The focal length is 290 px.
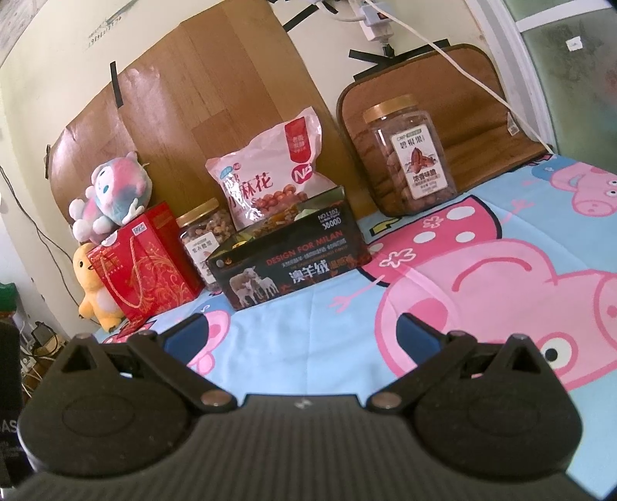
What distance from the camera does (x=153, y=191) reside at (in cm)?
59.2

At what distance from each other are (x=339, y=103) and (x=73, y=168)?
69.3 centimetres

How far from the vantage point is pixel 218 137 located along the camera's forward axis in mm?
541

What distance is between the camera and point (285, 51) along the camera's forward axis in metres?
0.468

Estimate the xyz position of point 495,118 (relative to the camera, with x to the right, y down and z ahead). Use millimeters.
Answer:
(408, -273, 462)

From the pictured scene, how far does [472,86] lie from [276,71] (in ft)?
1.308

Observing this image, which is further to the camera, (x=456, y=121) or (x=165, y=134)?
(x=165, y=134)

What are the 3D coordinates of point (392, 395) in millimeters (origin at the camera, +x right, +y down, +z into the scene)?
(21, 34, 57)

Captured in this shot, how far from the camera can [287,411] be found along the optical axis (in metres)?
0.053

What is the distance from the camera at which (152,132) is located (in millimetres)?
541

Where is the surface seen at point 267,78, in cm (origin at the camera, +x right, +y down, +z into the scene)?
(-6.8, -33.1, 49.0)

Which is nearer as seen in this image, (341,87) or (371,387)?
(371,387)

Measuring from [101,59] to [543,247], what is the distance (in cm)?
90.9

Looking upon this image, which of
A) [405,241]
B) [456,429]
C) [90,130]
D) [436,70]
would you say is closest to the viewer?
[456,429]

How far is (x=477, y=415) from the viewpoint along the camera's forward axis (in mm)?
44

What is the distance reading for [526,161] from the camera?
363 mm

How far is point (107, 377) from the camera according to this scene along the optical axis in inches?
2.13

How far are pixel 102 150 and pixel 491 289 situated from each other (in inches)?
31.15

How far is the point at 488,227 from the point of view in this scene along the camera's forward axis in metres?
0.275

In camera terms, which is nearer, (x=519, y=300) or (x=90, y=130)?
(x=519, y=300)

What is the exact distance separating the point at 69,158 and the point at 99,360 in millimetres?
808

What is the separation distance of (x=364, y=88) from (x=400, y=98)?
148 mm

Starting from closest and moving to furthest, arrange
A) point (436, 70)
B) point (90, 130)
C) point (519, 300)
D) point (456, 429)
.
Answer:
point (456, 429) < point (519, 300) < point (436, 70) < point (90, 130)
